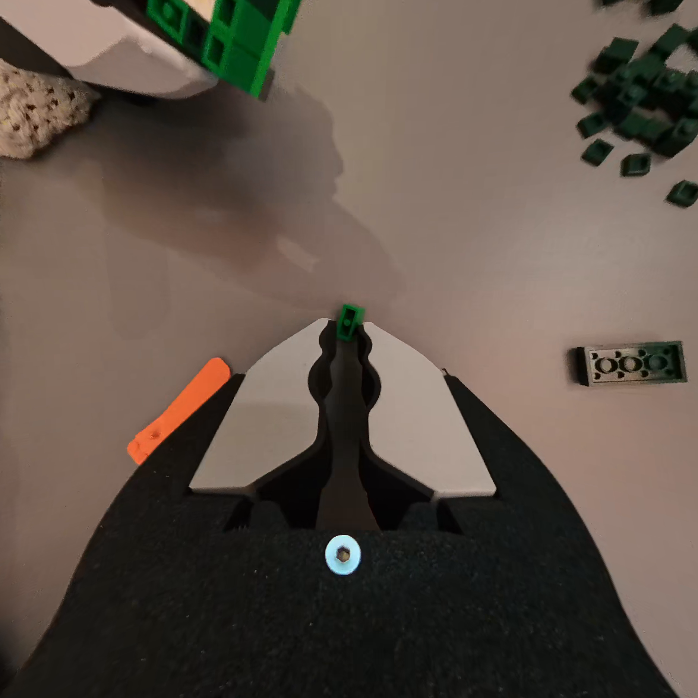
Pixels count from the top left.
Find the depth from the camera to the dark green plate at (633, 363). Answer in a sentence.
It's about 121 mm away.
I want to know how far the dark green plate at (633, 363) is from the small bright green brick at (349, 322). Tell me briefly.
Looks like 116 mm.
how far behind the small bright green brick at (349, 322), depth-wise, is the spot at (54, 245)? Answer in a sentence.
The gap is 56 mm.
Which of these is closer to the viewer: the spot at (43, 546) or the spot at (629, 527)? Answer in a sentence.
That would be the spot at (629, 527).
